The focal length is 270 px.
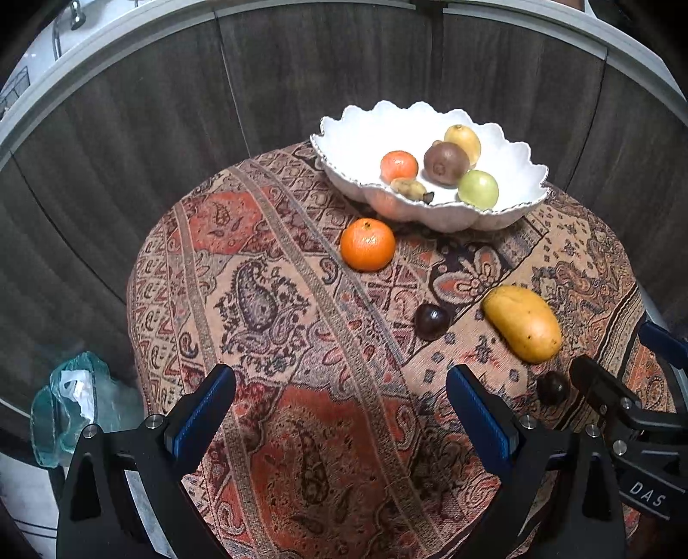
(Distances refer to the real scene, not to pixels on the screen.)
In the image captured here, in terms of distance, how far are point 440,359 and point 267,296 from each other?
0.148 m

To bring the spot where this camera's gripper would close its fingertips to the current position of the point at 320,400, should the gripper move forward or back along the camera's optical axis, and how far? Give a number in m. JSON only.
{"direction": "forward", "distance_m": 0.038}

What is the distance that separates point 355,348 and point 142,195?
0.442 m

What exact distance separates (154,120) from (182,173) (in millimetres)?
117

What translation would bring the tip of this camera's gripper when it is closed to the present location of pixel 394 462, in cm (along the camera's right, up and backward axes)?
(3.5, -7.5, -1.3)

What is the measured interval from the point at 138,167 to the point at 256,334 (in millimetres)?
375

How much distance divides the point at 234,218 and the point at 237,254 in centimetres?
6.5

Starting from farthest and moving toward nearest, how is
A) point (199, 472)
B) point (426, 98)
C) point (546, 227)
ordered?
1. point (426, 98)
2. point (546, 227)
3. point (199, 472)

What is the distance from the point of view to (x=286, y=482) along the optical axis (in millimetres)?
137

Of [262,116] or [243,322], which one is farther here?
[262,116]

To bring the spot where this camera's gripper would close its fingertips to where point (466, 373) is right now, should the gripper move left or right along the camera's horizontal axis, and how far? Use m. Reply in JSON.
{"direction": "right", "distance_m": 0.052}

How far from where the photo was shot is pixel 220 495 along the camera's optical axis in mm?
127

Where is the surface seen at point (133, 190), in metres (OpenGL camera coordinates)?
(-0.357, 0.174, -0.326)

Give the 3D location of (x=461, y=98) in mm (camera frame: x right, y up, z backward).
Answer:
(263, 421, -418)

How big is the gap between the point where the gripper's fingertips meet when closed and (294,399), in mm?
65

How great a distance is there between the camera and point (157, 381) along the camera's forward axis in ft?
0.586

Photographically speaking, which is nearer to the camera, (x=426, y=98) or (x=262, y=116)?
(x=262, y=116)

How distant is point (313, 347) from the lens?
194 mm

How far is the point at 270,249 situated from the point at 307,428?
170 millimetres

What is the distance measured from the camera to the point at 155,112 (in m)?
0.260

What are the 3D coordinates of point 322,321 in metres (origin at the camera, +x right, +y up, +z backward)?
(-0.014, -0.023, -0.207)

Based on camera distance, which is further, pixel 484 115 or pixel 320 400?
pixel 484 115

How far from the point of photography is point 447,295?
0.214 meters

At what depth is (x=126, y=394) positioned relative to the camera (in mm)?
525

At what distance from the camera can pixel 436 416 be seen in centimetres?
15.7

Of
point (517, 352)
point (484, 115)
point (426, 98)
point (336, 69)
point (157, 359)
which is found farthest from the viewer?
point (426, 98)

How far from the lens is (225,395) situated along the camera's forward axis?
0.316 ft
